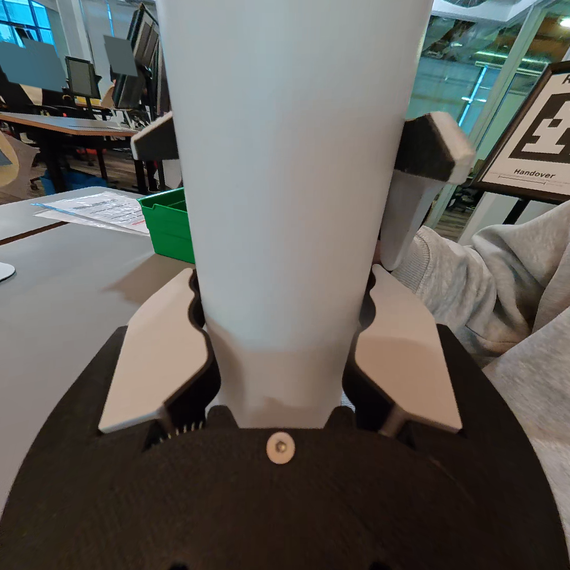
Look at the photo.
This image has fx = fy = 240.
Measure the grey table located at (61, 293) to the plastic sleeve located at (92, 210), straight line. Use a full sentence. The actual distance between the grey table located at (61, 293) and the plastic sleeve located at (92, 210) is close to 356 mm.
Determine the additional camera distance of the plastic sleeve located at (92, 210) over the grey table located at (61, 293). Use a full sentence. The offset in depth of the plastic sleeve located at (92, 210) relative to the grey table located at (61, 293) is 252 mm.
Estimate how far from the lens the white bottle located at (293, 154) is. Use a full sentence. As far as I can tell, the white bottle located at (293, 154) is 61 mm from the camera.
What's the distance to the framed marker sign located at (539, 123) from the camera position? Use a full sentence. The framed marker sign located at (539, 123) has a depth from the camera of 598 mm.
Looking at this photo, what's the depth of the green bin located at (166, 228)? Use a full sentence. As far as I can tell, the green bin located at (166, 228) is 419 mm from the camera.
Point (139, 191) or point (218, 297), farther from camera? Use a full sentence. Ranking point (139, 191) and point (218, 297) by depth, the farther comes out as point (139, 191).
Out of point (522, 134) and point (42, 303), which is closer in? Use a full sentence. Between point (522, 134) and point (42, 303), the one closer to the camera is point (42, 303).
